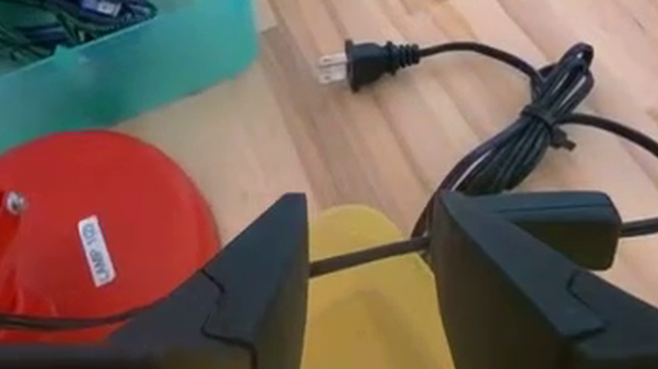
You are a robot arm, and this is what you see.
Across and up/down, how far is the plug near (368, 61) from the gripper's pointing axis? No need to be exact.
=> Right by 2 cm, down by 3 cm.
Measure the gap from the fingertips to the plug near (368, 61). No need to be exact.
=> Roughly 21 cm.
